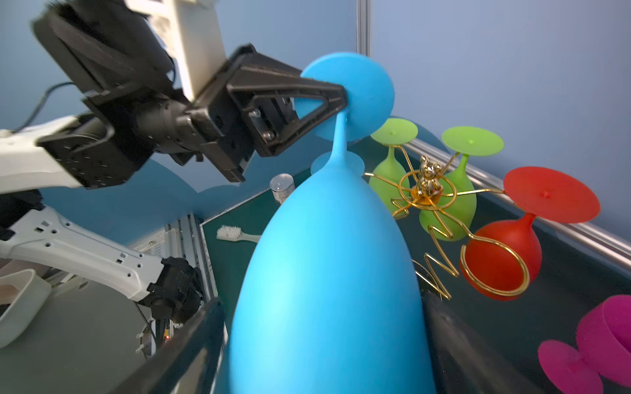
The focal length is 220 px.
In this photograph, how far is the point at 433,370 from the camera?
0.078 m

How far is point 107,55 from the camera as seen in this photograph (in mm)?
160

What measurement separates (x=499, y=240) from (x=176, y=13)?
0.386 meters

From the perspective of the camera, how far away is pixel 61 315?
548mm

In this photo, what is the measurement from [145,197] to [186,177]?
122 millimetres

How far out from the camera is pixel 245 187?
80.9cm

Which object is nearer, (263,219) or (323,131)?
(323,131)

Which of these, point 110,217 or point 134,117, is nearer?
point 134,117

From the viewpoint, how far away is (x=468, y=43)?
20.10 inches

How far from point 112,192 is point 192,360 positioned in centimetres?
74.1

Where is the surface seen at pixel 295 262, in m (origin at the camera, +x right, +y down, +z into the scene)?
(-0.007, 0.026, 0.074)

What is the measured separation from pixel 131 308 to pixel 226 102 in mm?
642

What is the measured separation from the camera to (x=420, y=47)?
61.4 centimetres

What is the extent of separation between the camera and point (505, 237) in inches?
11.15

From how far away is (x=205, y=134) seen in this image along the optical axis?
158 mm

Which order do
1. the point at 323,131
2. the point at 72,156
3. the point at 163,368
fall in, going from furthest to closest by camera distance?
the point at 72,156, the point at 323,131, the point at 163,368

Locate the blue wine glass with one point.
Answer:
[328, 273]

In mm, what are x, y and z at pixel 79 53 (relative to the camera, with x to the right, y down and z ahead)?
(-180, -89, 167)
